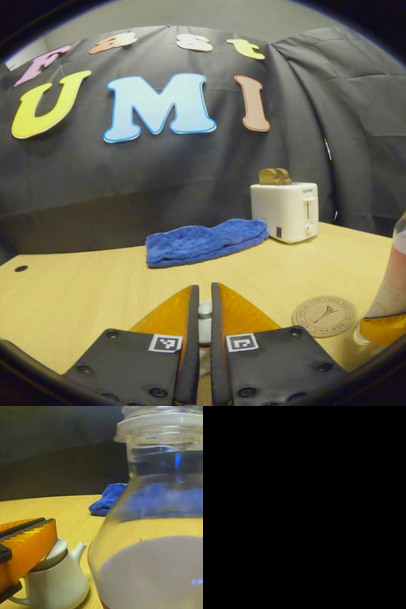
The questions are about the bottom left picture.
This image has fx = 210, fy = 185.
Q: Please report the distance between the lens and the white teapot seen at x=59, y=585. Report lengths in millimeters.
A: Roughly 210 millimeters
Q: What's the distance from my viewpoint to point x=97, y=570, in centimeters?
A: Roughly 6.9 centimeters
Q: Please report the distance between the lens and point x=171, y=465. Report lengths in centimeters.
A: Roughly 6.7 centimeters
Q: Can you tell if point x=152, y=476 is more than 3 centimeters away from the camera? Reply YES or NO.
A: YES
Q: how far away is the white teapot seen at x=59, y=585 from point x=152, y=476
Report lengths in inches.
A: Roughly 7.3 inches
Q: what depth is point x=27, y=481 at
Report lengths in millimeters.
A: Roughly 742 millimeters
